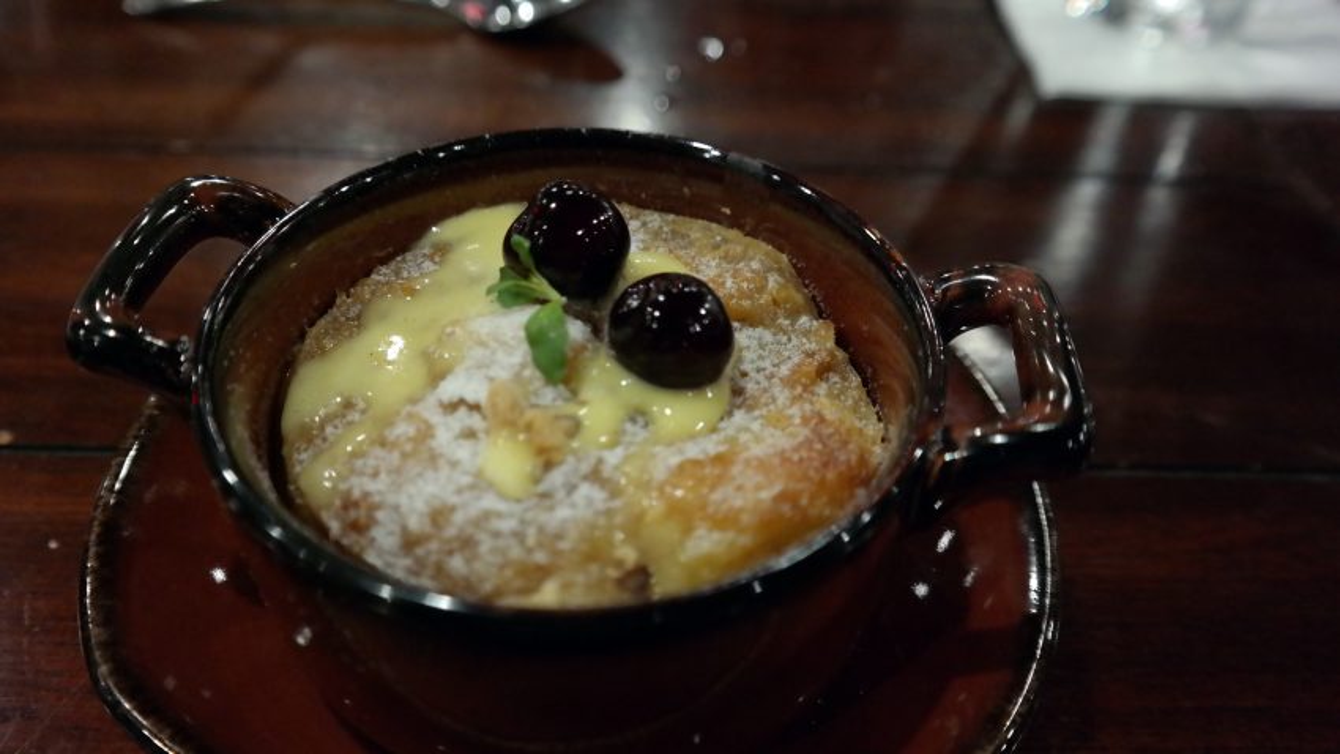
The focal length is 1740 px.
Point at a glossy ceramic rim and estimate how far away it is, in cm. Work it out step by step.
Pixel: (615, 615)
Opposite edges: (193, 407), (943, 388)
Apparent size = sqrt((943 - 193)^2 + (407 - 388)^2) = 750 px
True size: about 11.6 cm
Depth = focal length * true size / apparent size = 1740 * 11.6 / 750 = 26.9 cm
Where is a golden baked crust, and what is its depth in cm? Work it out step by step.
Pixel: (621, 486)
Opposite edges: (300, 500), (872, 406)
Apparent size = sqrt((872 - 300)^2 + (500 - 406)^2) = 580 px
True size: about 9.5 cm
Depth = focal length * true size / apparent size = 1740 * 9.5 / 580 = 28.5 cm
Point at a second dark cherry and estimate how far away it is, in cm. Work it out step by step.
Pixel: (571, 240)
Opposite edges: (527, 205), (617, 275)
Apparent size = sqrt((617 - 527)^2 + (275 - 205)^2) = 114 px
True size: about 2.0 cm
Depth = focal length * true size / apparent size = 1740 * 2.0 / 114 = 30.5 cm
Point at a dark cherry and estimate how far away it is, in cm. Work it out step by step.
Pixel: (672, 332)
Opposite edges: (615, 303), (729, 358)
Apparent size = sqrt((729 - 615)^2 + (358 - 303)^2) = 127 px
True size: about 2.1 cm
Depth = focal length * true size / apparent size = 1740 * 2.1 / 127 = 28.8 cm
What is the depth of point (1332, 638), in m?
0.349
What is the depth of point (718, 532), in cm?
27.6
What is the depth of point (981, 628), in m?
0.309
